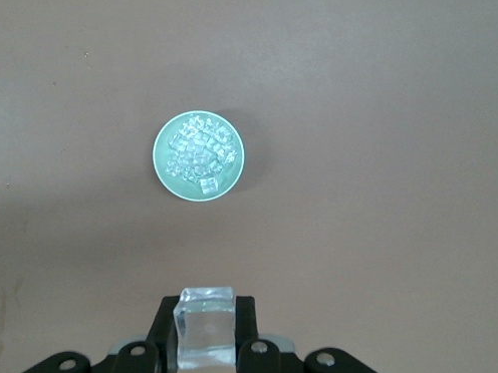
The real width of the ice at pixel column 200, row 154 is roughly 0.10 m.
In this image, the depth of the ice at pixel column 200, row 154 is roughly 0.59 m.
